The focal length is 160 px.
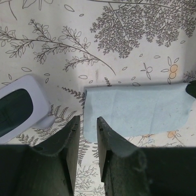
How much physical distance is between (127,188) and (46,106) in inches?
3.49

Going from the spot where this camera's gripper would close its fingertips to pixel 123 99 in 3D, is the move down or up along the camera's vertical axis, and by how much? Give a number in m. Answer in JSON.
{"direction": "up", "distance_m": 0.019}

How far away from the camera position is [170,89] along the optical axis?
0.625 ft

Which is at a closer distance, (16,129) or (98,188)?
(16,129)

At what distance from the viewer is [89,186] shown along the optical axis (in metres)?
0.21

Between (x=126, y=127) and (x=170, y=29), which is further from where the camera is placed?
(x=126, y=127)

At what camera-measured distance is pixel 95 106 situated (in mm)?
167

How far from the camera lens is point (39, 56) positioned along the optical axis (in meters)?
0.14

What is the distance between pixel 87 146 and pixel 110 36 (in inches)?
4.77

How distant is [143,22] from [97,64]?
5.9cm

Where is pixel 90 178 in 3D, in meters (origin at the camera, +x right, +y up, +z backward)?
(-0.009, -0.105, -0.205)

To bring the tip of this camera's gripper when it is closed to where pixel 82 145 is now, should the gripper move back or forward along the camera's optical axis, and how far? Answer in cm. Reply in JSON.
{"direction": "forward", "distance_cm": 3.3}

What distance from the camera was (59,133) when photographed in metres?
0.10

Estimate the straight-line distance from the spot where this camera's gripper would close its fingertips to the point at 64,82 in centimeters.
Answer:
4.2

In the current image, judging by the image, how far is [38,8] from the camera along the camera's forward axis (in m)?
0.12

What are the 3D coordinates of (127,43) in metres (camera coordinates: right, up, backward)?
(0.028, 0.053, -0.155)

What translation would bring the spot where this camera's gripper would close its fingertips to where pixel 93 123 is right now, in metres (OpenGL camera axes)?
(0.005, -0.007, -0.026)

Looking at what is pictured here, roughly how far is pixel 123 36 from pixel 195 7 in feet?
0.27

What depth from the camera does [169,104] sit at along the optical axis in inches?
7.88

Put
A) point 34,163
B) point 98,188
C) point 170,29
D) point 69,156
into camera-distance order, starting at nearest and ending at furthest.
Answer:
point 34,163, point 69,156, point 170,29, point 98,188

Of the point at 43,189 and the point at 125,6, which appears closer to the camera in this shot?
the point at 43,189

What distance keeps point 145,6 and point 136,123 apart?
12.5 centimetres

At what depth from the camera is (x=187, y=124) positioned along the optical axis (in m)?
0.22

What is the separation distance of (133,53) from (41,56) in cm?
8.9

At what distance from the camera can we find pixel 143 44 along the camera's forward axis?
161mm

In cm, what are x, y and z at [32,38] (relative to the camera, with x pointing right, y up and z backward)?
(-5.4, 4.9, -12.8)

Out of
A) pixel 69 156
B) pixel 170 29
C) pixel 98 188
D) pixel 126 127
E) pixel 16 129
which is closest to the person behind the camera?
pixel 69 156
